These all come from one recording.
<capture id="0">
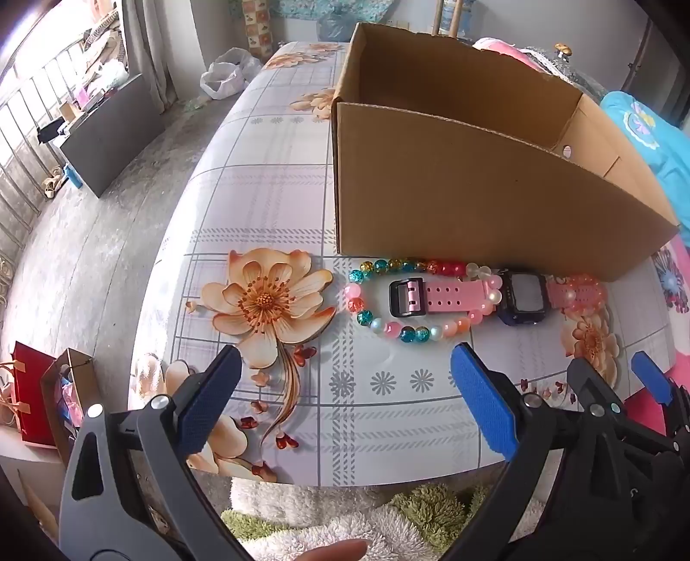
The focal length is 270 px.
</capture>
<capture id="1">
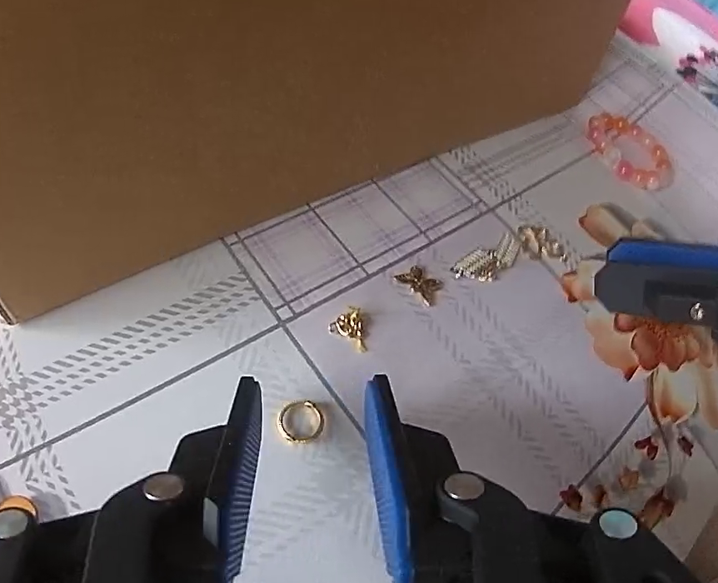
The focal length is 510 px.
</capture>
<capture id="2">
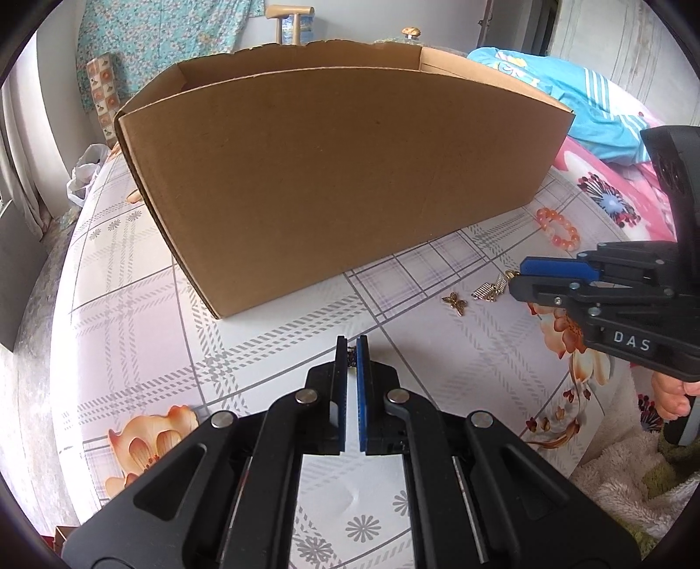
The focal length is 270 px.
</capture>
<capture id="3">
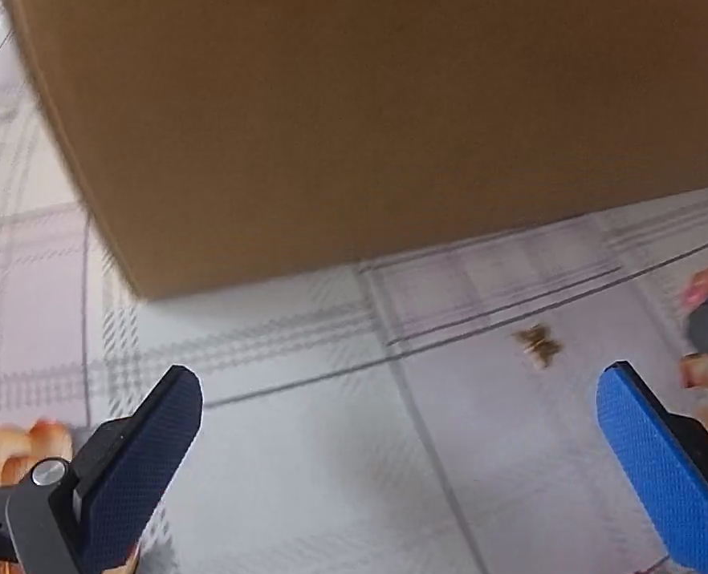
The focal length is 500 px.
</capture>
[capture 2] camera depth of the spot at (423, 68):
0.264m
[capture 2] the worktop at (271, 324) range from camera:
0.136m
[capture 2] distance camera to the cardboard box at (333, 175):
0.097m
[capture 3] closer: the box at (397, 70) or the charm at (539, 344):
The box
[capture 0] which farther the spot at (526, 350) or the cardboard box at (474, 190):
The spot at (526, 350)
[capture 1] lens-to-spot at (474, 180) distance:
0.212m
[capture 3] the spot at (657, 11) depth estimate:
0.102m
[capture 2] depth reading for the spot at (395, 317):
0.145m
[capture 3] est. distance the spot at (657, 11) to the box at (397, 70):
0.079m
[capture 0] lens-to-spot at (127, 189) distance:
0.868m
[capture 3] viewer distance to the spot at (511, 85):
0.118m
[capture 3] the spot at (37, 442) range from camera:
0.131m
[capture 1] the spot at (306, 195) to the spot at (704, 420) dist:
0.180m
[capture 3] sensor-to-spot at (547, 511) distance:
0.129m
